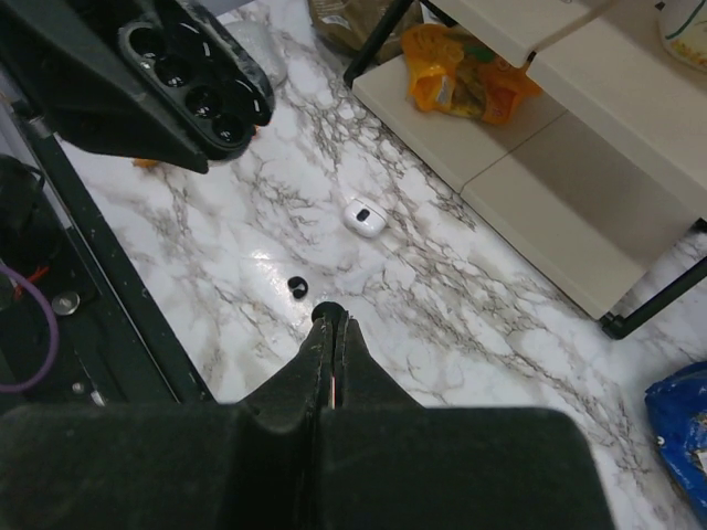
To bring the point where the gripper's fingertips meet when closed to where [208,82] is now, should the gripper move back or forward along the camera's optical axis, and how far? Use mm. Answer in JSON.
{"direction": "forward", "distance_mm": 43}

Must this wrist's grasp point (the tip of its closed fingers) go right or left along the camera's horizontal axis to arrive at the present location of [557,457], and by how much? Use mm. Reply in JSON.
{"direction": "right", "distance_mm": 21}

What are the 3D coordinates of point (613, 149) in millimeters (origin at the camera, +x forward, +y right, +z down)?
(609, 365, -167)

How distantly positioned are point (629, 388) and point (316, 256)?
0.398 m

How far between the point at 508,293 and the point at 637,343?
16.4 centimetres

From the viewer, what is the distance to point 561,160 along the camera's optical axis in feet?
1.950

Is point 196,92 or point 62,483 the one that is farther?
point 196,92

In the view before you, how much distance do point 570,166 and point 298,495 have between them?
0.634 metres

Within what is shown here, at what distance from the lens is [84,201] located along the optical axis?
560 mm

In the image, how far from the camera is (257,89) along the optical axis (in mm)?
183

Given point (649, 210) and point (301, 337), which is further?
point (649, 210)

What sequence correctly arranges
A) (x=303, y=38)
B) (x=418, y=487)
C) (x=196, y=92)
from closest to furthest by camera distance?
(x=418, y=487), (x=196, y=92), (x=303, y=38)

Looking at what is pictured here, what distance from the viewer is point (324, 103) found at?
646mm

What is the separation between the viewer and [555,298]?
536 mm

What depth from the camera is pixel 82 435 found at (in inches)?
1.28

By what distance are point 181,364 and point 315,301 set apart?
0.165 m

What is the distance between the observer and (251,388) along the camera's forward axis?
18.71 inches

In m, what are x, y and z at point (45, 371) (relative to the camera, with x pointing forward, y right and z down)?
(0.436, -0.316, 0.106)

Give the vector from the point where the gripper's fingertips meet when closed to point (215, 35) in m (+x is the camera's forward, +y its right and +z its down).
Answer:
(0.029, -0.052, -0.115)

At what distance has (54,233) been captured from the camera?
0.514m

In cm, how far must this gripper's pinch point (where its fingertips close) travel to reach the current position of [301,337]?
36.2

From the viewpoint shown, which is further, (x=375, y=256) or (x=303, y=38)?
(x=303, y=38)

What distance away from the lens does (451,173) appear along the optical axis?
578 mm

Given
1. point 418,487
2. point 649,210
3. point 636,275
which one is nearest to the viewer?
point 418,487

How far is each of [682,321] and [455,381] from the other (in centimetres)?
30.2

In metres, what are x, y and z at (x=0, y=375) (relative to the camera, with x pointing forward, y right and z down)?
(0.462, -0.384, 0.117)

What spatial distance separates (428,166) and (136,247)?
39.9 centimetres
